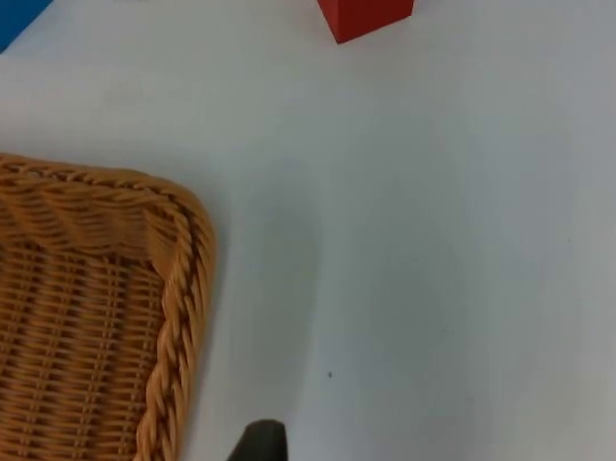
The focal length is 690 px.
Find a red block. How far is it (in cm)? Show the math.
Location: (364, 9)
Opposite edges: (323, 16), (408, 16)
Size in pixels = 408 - 323 = 85 px
Actual size ~ 5.1 cm
Distance = focal length * actual size / size in pixels = 690 * 5.1 / 85 = 41.4 cm
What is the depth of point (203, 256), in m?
0.319
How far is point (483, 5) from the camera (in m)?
0.422
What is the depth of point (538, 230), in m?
0.385
